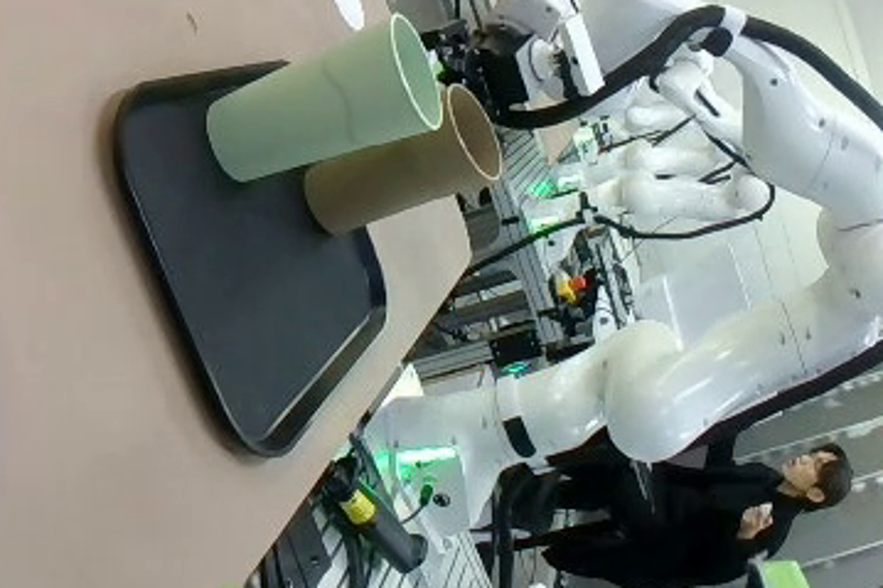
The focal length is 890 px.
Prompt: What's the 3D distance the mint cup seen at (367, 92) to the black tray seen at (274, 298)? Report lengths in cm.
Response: The distance is about 18.0 cm.

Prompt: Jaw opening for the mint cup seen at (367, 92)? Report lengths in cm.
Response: 7.1 cm wide.

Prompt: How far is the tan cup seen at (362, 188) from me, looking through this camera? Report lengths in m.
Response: The camera is 0.745 m from the tan cup seen at (362, 188).

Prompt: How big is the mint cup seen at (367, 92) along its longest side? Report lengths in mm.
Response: 172 mm end to end.

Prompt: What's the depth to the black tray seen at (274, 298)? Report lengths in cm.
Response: Roughly 66.2 cm.

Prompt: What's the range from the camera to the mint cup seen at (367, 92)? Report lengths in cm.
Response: Roughly 58.3 cm from the viewpoint.

